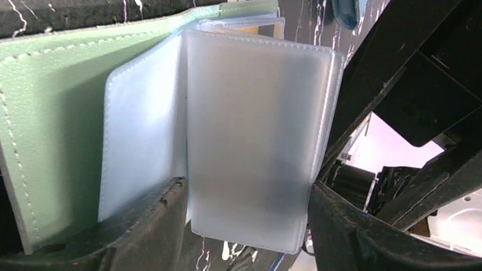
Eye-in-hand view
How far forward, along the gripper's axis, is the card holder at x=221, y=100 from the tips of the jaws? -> 0.013 m
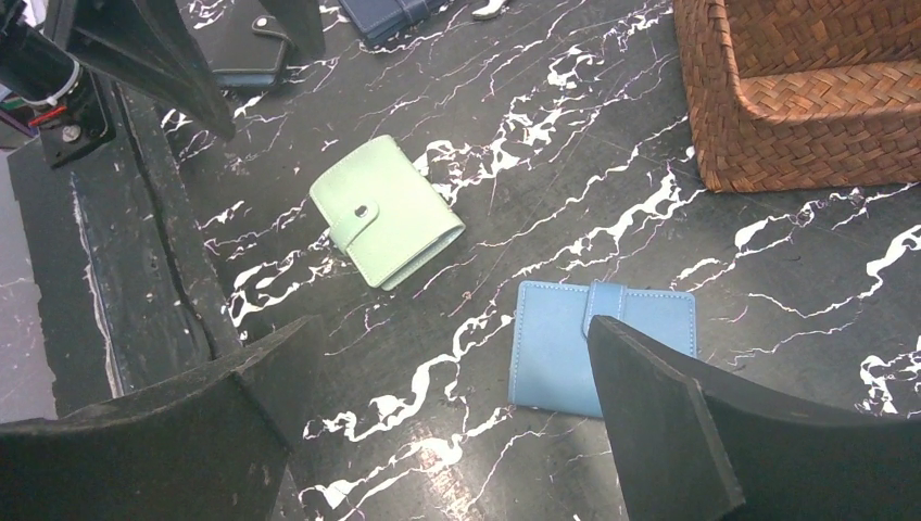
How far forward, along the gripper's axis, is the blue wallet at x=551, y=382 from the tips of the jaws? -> 0.042 m
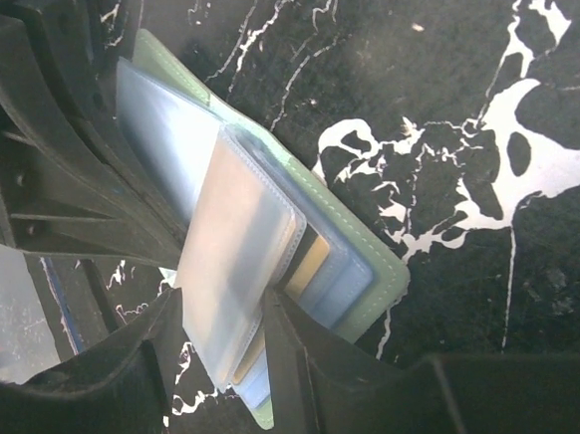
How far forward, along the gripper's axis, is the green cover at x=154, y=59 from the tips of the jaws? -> 0.115 m
